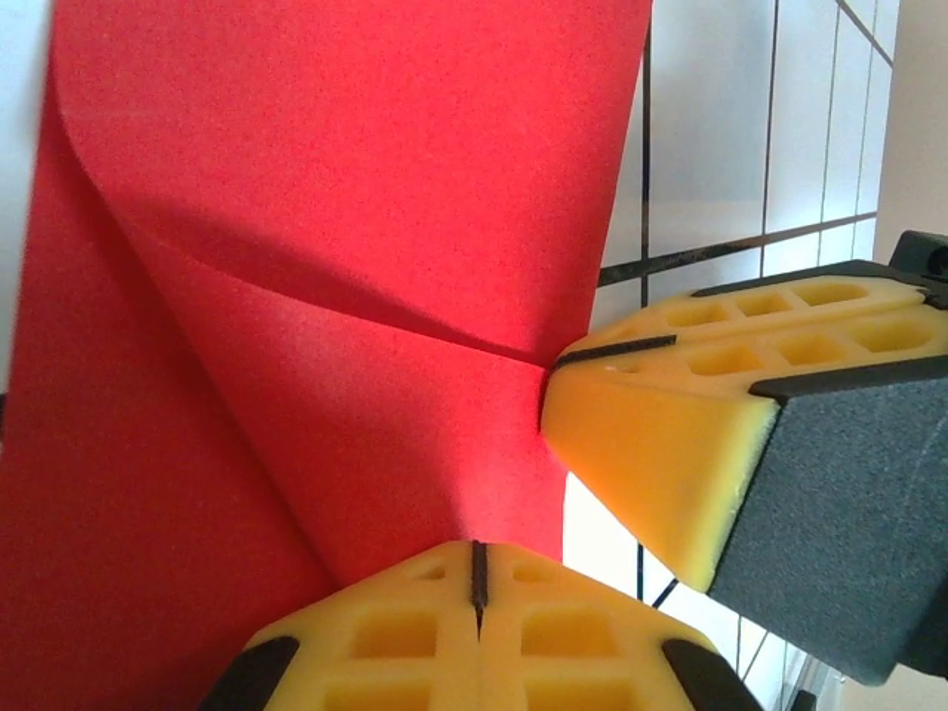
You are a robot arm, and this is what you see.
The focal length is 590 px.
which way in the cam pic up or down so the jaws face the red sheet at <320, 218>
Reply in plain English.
In image space, the end effector points at the red sheet at <320, 218> after moving up.
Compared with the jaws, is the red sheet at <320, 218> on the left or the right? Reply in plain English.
To bring the tool in line with the red sheet at <320, 218>, nudge it left.
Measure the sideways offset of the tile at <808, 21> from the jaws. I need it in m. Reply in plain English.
To be in line with the tile at <808, 21>, the fingertips should slide 0.13m to the right.
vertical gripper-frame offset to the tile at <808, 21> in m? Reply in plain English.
In the gripper frame, the vertical correction needed to align with the tile at <808, 21> is 0.09m up.
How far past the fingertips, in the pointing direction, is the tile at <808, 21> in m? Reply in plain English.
Moving straight along its axis, the tool tip reaches the level of the tile at <808, 21> after 0.20m.
